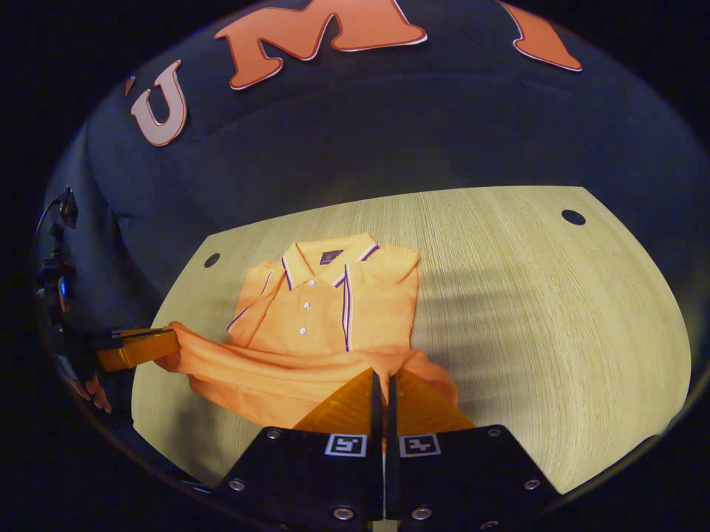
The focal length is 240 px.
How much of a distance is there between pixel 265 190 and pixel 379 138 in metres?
0.29

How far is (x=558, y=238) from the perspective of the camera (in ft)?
0.88

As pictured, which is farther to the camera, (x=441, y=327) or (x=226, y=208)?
(x=226, y=208)

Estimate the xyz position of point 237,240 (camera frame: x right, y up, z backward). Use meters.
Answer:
(-0.305, 0.075, -0.558)

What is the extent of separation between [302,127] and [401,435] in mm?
488

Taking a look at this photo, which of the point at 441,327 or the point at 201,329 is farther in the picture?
the point at 201,329

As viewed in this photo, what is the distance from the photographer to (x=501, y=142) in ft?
1.08

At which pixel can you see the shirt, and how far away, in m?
(327,303), 0.318 m

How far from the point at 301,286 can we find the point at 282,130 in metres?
0.34

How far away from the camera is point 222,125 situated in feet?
1.15

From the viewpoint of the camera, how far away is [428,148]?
377 mm

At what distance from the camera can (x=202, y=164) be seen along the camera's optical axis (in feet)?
1.42

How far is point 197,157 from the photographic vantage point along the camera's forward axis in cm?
41.5

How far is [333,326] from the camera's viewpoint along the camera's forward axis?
28.5 cm

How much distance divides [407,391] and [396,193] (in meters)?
0.46

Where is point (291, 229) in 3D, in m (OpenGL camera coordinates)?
(-0.140, 0.091, -0.504)

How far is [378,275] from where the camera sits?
32.4cm
